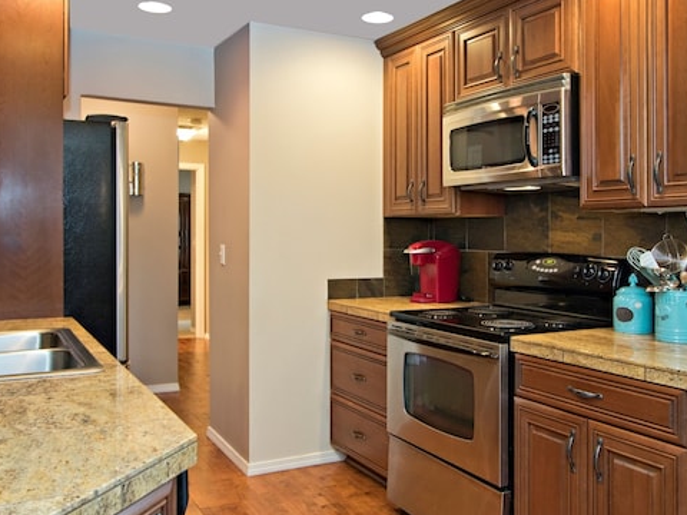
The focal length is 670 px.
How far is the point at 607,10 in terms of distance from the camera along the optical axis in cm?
235

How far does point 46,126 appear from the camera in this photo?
8.92 ft

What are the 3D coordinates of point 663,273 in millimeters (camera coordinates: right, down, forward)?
(1100, 57, 2284)

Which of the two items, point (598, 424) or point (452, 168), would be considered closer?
point (598, 424)

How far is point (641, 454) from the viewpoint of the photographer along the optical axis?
186 cm

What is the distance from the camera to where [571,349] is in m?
2.08

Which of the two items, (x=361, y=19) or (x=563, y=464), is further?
(x=361, y=19)

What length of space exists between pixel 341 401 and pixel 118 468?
8.44 ft

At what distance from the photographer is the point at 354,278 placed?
3.72 meters

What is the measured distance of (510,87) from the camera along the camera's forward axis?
2.80 m

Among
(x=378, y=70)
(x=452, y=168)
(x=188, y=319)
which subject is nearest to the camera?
(x=452, y=168)

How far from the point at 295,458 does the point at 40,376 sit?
212 cm

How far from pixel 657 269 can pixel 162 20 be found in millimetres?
2565

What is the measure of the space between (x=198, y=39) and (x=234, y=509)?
2.45 meters

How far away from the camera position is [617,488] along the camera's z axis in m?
1.94

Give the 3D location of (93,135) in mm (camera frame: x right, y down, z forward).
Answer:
(-1206, -592, 3266)

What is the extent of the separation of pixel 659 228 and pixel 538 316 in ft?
2.04

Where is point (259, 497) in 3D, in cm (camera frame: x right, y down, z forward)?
(-39, 112, 318)

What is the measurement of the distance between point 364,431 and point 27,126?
205 centimetres

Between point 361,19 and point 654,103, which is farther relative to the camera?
point 361,19

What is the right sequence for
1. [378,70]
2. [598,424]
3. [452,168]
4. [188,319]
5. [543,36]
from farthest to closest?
[188,319] → [378,70] → [452,168] → [543,36] → [598,424]

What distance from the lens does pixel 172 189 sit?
5257mm

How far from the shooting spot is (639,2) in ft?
7.33
